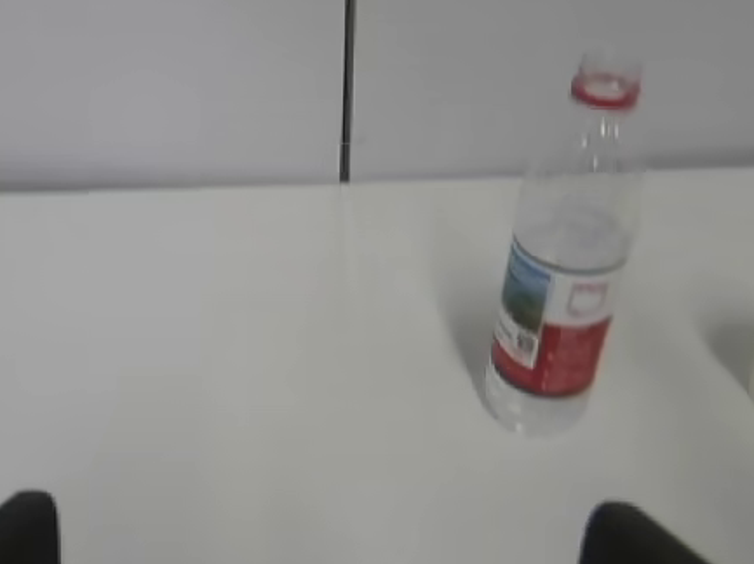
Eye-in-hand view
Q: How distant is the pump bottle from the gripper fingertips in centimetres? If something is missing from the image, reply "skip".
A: skip
